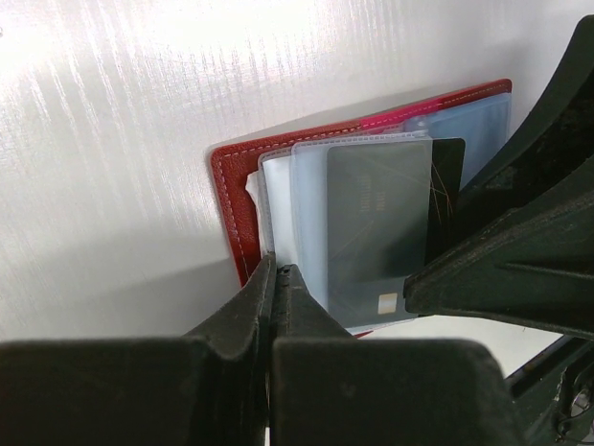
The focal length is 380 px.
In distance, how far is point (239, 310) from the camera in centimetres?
9.5

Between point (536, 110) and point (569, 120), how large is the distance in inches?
0.60

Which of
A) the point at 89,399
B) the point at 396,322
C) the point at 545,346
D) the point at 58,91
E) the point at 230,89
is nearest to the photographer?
the point at 89,399

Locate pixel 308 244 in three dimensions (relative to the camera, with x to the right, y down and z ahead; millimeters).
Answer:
(4, 8, 151)

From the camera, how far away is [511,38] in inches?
7.42

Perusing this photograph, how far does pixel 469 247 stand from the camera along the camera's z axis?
0.131m

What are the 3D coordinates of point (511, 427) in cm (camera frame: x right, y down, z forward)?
(1.7, 1.6, 2.9)

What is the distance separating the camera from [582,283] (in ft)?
0.418

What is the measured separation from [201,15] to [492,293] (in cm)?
13.9

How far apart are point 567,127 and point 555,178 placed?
20 mm

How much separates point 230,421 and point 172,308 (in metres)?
0.094

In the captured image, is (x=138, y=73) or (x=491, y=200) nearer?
(x=138, y=73)

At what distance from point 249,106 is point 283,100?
0.045ft

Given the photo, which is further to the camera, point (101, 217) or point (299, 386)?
point (101, 217)

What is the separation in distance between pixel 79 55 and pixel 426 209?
0.433 feet

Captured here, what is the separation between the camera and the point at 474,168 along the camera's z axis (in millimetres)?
183

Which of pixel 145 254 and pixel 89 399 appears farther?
pixel 145 254

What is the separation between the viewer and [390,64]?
15.8 cm

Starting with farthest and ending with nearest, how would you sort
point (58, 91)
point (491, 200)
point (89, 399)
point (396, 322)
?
1. point (396, 322)
2. point (491, 200)
3. point (58, 91)
4. point (89, 399)

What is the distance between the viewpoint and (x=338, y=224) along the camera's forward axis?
150mm

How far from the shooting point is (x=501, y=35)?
184mm

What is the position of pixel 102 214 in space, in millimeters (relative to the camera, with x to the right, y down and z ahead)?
(-63, -3, 121)

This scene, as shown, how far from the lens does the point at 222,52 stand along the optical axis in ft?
0.414
